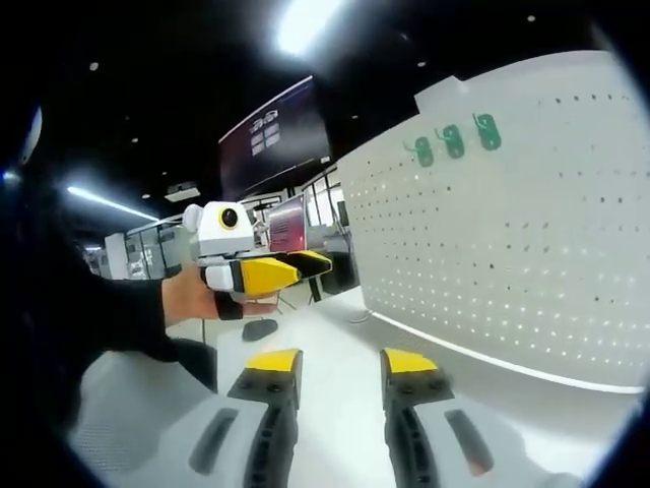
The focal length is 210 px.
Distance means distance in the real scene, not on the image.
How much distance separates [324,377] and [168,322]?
0.255 meters

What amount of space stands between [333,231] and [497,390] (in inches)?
133.60

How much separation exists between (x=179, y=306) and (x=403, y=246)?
355 mm

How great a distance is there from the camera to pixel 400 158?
12.06 inches

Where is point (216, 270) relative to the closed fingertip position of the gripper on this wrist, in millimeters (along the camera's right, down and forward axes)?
(-116, -37, 37)

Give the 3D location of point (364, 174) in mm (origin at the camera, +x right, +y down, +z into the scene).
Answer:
(51, -145, 395)

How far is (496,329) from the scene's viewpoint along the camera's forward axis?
0.220 m

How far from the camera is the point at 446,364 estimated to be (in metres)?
0.266

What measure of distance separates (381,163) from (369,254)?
0.631 ft

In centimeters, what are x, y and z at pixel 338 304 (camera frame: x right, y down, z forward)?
(0.3, 16.0, 60.9)

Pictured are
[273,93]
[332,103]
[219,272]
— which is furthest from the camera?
[332,103]

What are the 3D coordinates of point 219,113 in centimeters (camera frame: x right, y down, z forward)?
(-163.6, -188.5, 220.5)

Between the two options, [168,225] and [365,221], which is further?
[168,225]

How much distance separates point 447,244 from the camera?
0.275 metres

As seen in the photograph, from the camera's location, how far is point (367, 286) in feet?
1.608

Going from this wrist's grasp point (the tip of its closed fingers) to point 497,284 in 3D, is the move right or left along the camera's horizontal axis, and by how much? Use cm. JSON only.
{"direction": "right", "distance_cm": 19.0}

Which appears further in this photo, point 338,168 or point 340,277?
point 340,277

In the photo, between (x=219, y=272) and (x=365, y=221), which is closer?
(x=219, y=272)

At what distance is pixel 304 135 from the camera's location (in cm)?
63.2

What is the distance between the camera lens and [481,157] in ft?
0.633

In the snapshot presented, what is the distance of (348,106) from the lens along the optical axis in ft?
8.848

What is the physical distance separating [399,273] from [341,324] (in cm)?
19.6

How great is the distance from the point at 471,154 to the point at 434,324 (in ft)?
0.902

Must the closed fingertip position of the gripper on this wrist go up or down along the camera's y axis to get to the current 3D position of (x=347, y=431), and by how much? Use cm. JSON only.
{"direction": "down", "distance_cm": 16.5}

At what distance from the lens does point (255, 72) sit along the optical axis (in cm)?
169.2

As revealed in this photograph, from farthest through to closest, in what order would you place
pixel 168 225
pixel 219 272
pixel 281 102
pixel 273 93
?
pixel 168 225 → pixel 273 93 → pixel 281 102 → pixel 219 272

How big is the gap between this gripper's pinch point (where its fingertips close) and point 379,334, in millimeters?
311
